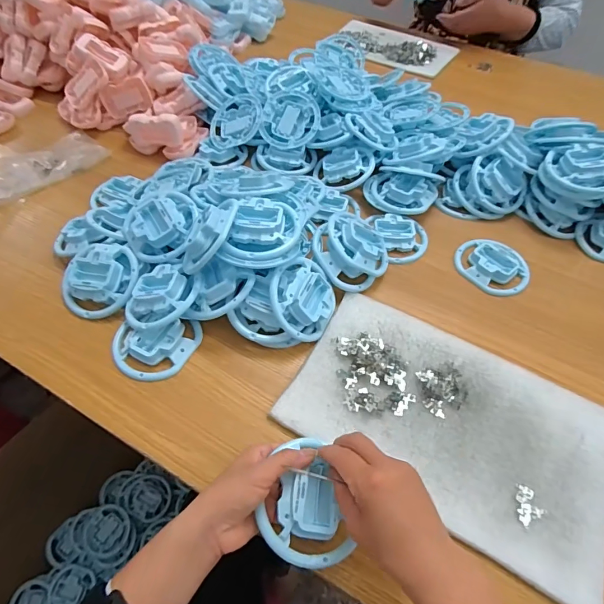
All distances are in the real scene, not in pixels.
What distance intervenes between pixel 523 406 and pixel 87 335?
1.705ft

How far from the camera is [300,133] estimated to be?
2.196ft

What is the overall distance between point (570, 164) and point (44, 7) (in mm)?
957

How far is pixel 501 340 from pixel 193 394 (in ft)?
1.264

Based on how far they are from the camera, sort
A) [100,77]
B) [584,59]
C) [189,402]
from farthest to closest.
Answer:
[584,59], [100,77], [189,402]

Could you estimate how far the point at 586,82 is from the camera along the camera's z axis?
2.765 feet

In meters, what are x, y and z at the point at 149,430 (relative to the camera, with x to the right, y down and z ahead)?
(-0.162, 0.137, 0.423)

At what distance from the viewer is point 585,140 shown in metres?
0.581

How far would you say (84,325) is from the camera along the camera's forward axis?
493 mm

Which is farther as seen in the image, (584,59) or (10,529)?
(584,59)

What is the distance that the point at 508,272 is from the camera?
551 mm

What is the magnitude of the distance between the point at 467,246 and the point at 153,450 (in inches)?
19.55

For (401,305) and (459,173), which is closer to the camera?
(401,305)

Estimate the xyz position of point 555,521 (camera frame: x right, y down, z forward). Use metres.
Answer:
(0.242, 0.209, 0.378)

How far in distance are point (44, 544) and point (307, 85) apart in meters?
1.094

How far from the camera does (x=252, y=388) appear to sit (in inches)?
17.99

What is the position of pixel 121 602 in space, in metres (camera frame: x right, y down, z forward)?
(-0.129, 0.214, 0.283)

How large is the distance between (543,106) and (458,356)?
759 mm

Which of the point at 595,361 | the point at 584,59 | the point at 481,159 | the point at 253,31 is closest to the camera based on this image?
the point at 595,361

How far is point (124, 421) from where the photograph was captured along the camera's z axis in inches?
16.85

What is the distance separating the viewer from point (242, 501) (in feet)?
1.058

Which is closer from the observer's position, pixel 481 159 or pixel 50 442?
pixel 481 159

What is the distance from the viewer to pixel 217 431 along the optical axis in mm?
425
